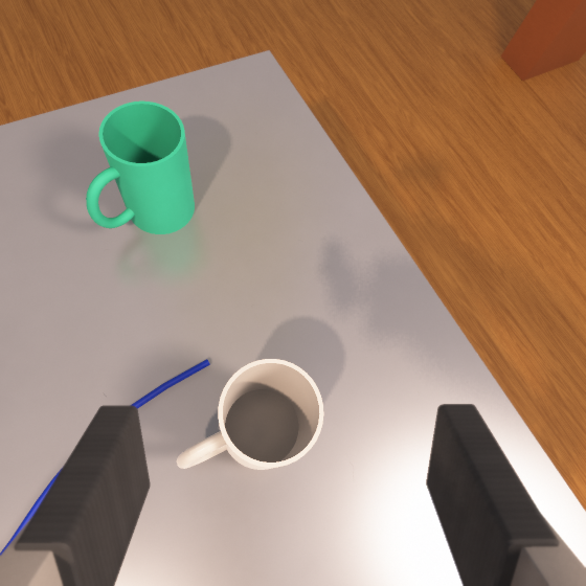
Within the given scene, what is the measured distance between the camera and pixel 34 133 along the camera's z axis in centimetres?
48.5

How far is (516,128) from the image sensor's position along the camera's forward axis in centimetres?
150.0

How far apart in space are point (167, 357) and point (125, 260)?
0.363ft

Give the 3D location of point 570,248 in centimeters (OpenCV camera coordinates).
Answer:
(83.8, -13.4, 133.5)

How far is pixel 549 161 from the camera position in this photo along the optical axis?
146.1 centimetres

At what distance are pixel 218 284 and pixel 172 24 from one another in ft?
4.61

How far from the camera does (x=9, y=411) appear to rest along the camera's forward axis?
377 mm

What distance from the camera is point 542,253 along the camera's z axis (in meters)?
1.31

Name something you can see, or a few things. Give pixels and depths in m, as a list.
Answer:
- mug [264,418]: 0.397 m

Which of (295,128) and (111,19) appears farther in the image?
(111,19)

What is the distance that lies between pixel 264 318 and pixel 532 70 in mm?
1627

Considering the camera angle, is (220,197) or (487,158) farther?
(487,158)

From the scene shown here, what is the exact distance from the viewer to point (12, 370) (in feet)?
1.28

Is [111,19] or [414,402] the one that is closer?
[414,402]

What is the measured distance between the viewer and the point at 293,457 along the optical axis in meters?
0.29

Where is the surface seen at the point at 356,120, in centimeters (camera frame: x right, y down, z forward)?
(20.3, -55.3, 142.1)

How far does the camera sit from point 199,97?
534 mm

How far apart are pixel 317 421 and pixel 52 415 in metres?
0.23
